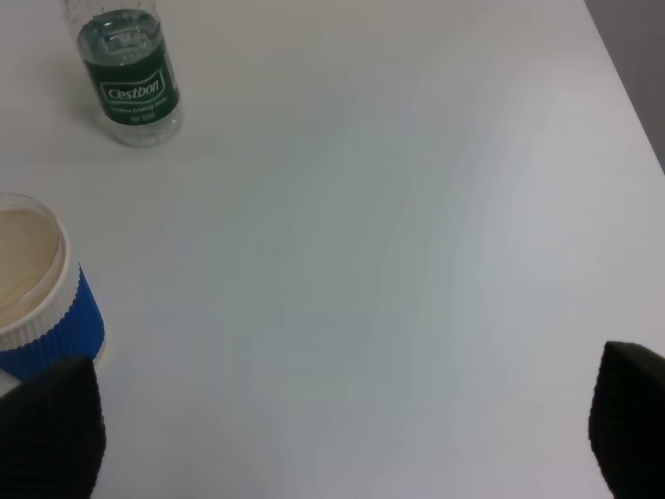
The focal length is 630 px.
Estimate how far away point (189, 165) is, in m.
0.443
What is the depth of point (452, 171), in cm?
45.9
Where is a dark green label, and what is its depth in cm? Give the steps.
Position in the image: (136, 89)
Edges: (100, 97), (172, 76)
Size in pixels = √((172 - 100)² + (97 - 76)²) = 75 px
True size ≈ 5.0 cm
Distance = focal length × true size / size in pixels = 630 × 5.0 / 75 = 42.0 cm
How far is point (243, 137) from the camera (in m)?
0.465
